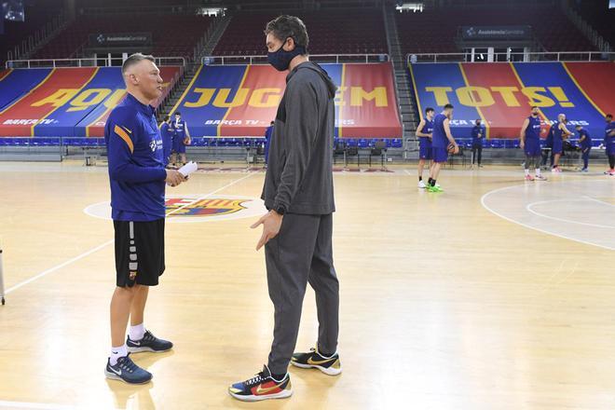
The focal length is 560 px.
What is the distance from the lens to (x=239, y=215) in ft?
25.7

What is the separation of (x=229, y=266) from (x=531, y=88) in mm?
18259

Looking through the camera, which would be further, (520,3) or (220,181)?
(520,3)

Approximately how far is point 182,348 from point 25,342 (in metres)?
0.93

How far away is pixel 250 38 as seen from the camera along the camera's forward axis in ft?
84.7

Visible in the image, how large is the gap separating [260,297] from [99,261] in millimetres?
1913

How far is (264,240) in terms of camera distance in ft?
8.16

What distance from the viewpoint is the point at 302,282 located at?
2.63m

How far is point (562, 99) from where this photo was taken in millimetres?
19656

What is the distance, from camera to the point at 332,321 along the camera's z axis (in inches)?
114

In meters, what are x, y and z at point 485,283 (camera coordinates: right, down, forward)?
(1.45, 0.64, 4.52)

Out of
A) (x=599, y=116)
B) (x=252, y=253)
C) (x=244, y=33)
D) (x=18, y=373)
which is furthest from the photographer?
(x=244, y=33)

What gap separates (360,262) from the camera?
5246 mm

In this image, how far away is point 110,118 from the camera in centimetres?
279

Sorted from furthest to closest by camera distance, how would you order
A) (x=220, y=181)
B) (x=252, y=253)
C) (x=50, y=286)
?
1. (x=220, y=181)
2. (x=252, y=253)
3. (x=50, y=286)

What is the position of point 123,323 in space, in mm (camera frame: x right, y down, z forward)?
(-954, 616, 2889)

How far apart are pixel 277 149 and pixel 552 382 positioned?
1792 mm

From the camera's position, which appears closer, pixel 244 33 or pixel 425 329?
pixel 425 329

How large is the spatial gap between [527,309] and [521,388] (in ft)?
4.14

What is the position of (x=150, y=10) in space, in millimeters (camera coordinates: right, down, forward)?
(-8514, -10535, 30203)

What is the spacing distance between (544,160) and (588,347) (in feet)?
49.5

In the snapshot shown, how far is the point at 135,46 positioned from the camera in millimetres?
26219

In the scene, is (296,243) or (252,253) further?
(252,253)
